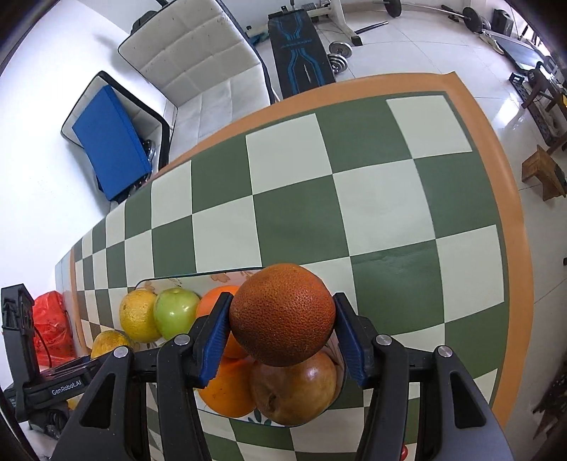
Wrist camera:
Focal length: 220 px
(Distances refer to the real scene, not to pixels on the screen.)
How far are the spot at (444, 268) and the spot at (229, 258) from each other? Tell me briefly.
=> Straight line: 20.5 centimeters.
What's the distance from my viewpoint to the spot at (229, 258)? Tell me briefly.
=> 21.6 centimeters from the camera.
Report the point-to-point distance between the spot at (295, 196) and the spot at (283, 354). Tell me briefly.
=> 14.4 centimeters
What's the z-distance of the spot at (295, 196) from the camera? Answer in a sentence.
=> The camera is 19.9 centimeters from the spot at (295, 196).
